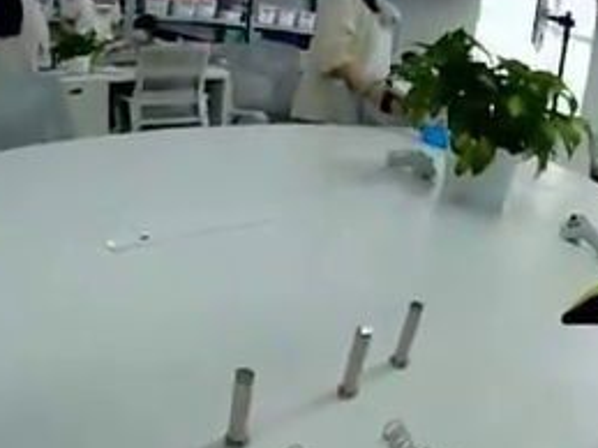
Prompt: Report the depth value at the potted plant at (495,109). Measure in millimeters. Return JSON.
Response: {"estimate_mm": 833}

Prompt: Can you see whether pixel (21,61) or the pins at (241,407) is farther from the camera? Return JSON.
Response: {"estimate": "pixel (21,61)"}

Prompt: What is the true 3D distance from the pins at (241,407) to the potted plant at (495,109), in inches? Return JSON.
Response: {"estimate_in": 29.8}

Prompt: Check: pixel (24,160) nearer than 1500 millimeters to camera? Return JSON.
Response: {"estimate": true}

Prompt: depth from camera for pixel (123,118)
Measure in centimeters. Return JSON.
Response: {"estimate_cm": 307.8}

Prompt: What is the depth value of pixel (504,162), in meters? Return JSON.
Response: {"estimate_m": 0.886}

